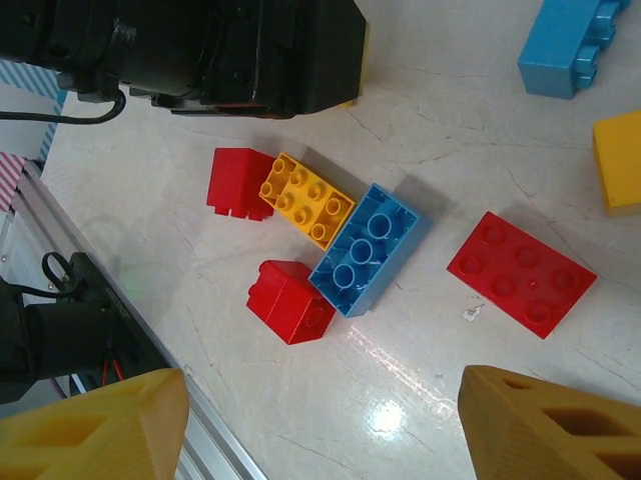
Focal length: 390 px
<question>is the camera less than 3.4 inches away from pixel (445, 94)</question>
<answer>no</answer>
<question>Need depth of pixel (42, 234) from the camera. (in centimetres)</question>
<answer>47.7</answer>
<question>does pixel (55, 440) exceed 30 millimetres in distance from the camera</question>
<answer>yes</answer>
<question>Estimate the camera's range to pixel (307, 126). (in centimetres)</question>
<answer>25.5</answer>
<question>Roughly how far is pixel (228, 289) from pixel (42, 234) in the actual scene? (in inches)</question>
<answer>13.2</answer>
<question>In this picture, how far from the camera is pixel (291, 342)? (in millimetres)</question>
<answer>212</answer>
